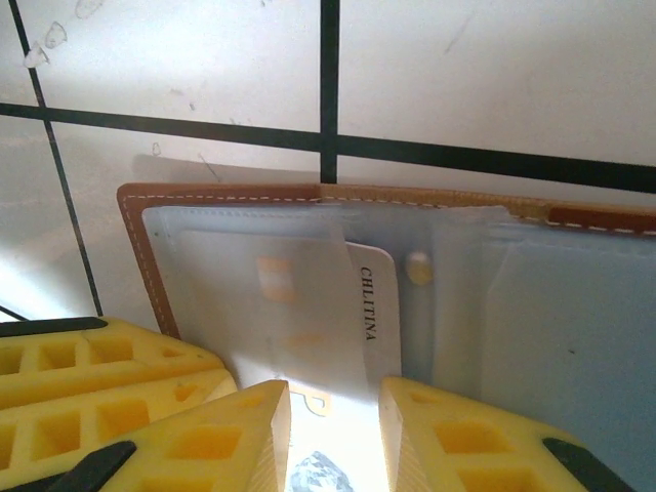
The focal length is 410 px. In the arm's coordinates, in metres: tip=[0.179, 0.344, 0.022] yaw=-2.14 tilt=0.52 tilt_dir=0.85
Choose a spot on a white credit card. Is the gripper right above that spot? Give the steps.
White credit card: at (379, 308)
Going straight down, the gripper lands at: (343, 390)
Offset right in the image ≈ 0.009 m
Offset up in the image ≈ 0.026 m
Image right, in the arm's axes = (cos(yaw), sin(yaw)) = (cos(-2.14), sin(-2.14)) = (-0.539, -0.842)
Image up, in the arm's axes = (-sin(yaw), cos(yaw)) = (0.842, -0.539)
Move = offset right × image right + offset up × image up = 0.009 × (-0.539, -0.842) + 0.026 × (0.842, -0.539) = (0.017, -0.022) m
Goal = tip + move = (0.179, 0.344) + (0.017, -0.022) = (0.196, 0.322) m
Distance to move = √(0.017² + (-0.022)²) = 0.028 m
Lined up (within 0.02 m)? 0.028 ≥ 0.02, so no
